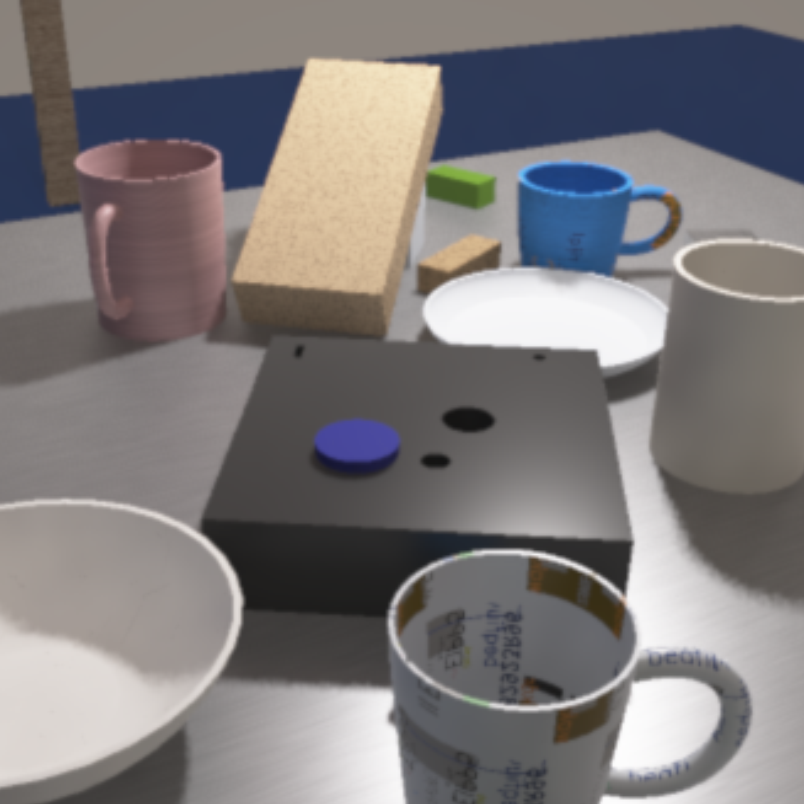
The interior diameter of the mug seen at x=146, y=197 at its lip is 85 mm.
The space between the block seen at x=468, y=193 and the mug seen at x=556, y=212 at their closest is 113 mm.
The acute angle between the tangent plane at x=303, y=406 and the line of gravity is 90°.
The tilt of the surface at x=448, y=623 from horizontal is 86°.
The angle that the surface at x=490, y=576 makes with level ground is 88°.
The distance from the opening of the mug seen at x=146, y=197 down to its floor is 99 mm.
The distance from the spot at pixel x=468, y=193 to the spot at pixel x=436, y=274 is 195 mm.
